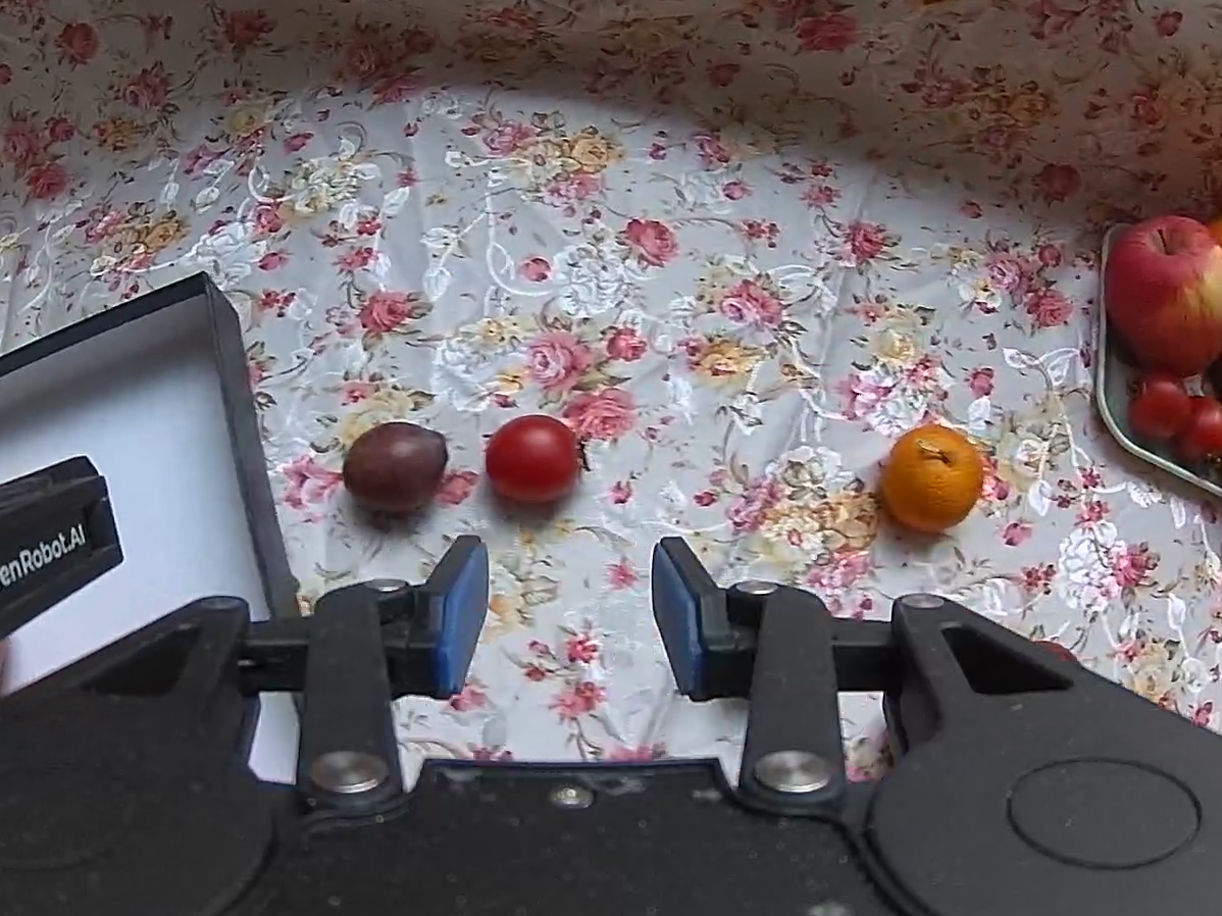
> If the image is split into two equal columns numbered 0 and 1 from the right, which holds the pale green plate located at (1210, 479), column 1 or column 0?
column 0
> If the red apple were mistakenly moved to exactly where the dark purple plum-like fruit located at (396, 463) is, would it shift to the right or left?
left
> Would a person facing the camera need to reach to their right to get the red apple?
no
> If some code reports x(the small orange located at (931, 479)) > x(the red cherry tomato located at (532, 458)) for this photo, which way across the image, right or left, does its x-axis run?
right
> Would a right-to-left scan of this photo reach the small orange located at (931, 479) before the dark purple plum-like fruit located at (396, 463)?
yes
